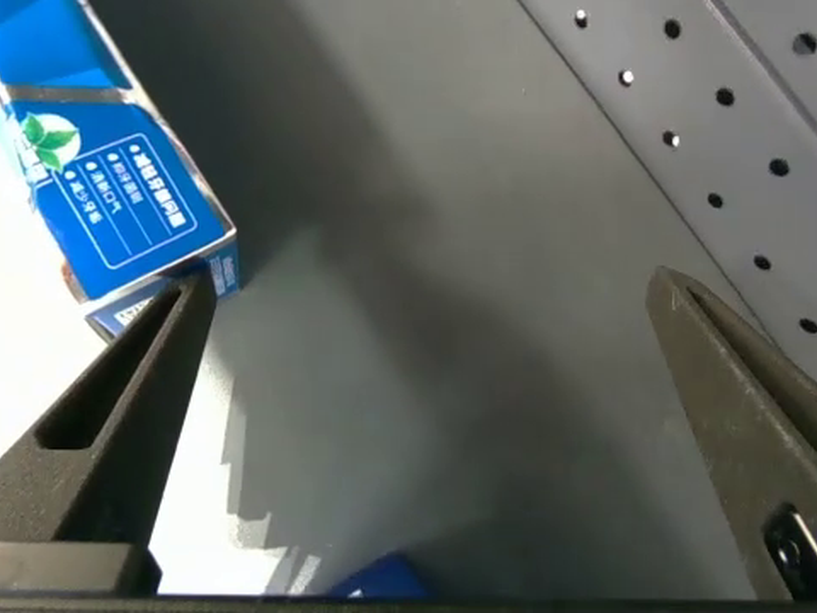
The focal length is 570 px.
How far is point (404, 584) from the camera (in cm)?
15.2
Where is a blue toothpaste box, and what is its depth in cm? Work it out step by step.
Position in the image: (126, 205)
Edge pixels: (26, 179), (154, 107)
Span in the image = √((154 - 26)² + (179 - 107)²) = 147 px
True span ≈ 3.2 cm
Depth = focal length × true span / span in the image = 570 × 3.2 / 147 = 12.4 cm
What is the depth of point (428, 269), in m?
0.181
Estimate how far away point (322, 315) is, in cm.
17.1
